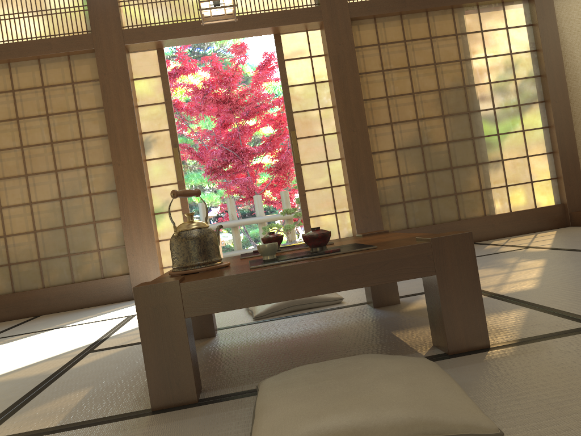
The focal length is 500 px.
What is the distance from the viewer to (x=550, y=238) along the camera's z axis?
4062mm

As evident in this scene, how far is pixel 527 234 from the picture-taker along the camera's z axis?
181 inches

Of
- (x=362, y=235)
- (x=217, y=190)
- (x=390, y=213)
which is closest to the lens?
(x=362, y=235)

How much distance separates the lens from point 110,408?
149cm

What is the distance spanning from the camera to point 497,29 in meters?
4.83

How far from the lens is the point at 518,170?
190 inches

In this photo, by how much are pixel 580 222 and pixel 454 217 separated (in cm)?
114

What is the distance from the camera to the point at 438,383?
1080mm

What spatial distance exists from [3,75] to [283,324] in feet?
12.1

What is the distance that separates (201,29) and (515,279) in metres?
3.39

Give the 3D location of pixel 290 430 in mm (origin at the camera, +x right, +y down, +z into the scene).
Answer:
(1, 412, 978)

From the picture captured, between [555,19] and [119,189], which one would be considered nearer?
[119,189]

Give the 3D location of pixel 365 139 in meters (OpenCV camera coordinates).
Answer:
(0.69, -0.72, 4.60)

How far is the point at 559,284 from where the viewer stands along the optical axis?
2241 mm

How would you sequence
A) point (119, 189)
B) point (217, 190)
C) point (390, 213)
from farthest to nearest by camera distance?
point (217, 190), point (390, 213), point (119, 189)

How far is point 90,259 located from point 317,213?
2.09 meters

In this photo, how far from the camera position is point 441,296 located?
1.49 meters

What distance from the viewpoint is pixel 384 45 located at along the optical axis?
4730 millimetres

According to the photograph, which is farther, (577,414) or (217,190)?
(217,190)

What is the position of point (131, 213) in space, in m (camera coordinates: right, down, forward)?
(-1.39, -0.04, 4.40)

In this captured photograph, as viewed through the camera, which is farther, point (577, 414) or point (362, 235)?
point (362, 235)

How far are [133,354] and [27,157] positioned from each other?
298cm

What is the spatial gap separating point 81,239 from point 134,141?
0.98 meters
